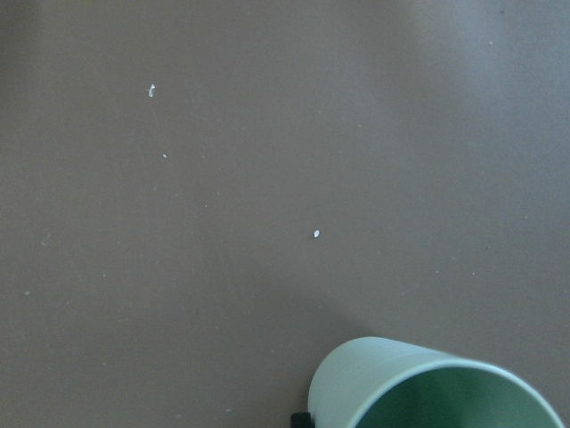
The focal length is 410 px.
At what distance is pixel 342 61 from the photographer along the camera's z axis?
0.226m

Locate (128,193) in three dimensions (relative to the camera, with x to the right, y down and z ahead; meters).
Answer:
(-0.077, -0.011, 0.203)

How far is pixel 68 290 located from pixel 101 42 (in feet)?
0.423

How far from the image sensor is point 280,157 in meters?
0.213

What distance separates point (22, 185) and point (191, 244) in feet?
0.285

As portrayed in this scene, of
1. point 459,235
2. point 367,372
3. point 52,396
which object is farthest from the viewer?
point 459,235

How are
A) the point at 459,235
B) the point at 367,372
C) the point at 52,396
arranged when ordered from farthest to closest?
the point at 459,235 → the point at 52,396 → the point at 367,372

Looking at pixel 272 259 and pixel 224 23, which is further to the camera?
pixel 224 23

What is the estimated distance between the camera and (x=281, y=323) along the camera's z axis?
196 mm

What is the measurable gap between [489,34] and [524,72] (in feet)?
0.097

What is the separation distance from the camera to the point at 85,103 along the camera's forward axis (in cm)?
21.1

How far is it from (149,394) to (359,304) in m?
0.105

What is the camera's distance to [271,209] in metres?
0.207

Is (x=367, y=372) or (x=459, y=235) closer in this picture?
(x=367, y=372)

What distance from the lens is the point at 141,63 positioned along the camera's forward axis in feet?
0.714

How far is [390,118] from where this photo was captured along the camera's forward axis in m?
0.221

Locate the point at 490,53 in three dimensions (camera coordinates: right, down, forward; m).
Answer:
(0.116, -0.092, 0.234)

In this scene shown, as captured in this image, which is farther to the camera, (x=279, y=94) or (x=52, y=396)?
(x=279, y=94)

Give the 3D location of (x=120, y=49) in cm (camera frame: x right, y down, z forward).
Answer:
(-8.7, -8.8, 21.8)

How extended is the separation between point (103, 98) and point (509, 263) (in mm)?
224

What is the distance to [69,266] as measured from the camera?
0.194 m

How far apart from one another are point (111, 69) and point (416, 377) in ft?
0.705

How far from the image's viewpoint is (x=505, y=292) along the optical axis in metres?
0.207
